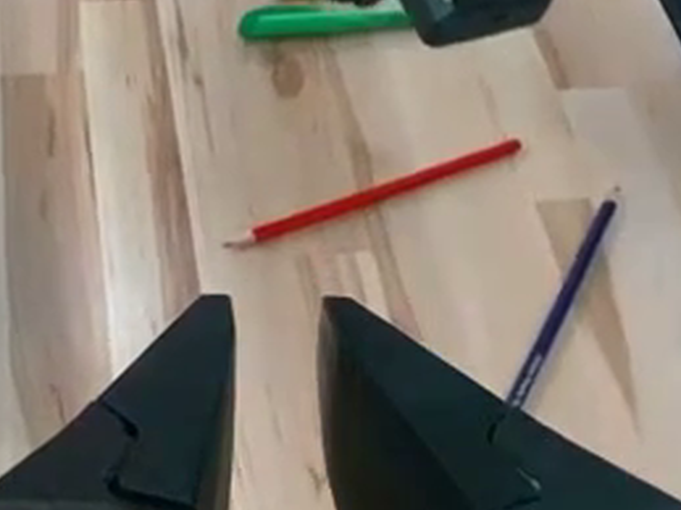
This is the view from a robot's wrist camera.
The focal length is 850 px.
Out of the spot at x=127, y=487 and the spot at x=114, y=77, which one is the farther away? The spot at x=114, y=77.
Would the spot at x=666, y=1 be farther from the viewpoint than the spot at x=469, y=116? Answer yes or no. Yes.
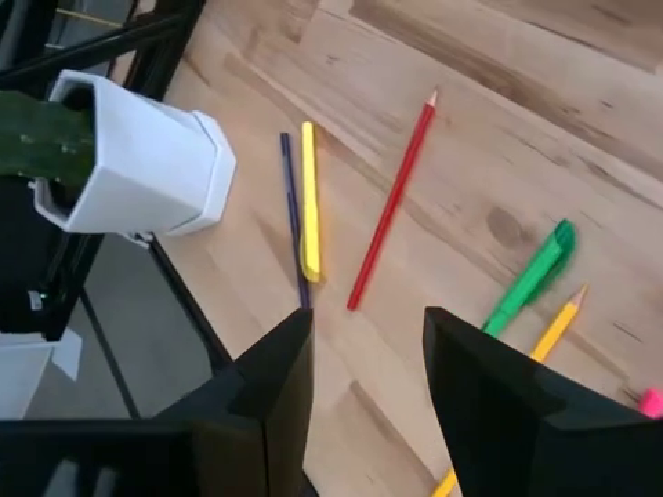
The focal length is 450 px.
Out of the spot at x=214, y=307 and the spot at x=392, y=464, which one is the farther away? The spot at x=214, y=307.
Would the spot at x=546, y=327 be farther from the viewpoint than the spot at x=216, y=267? Answer yes or no. No.
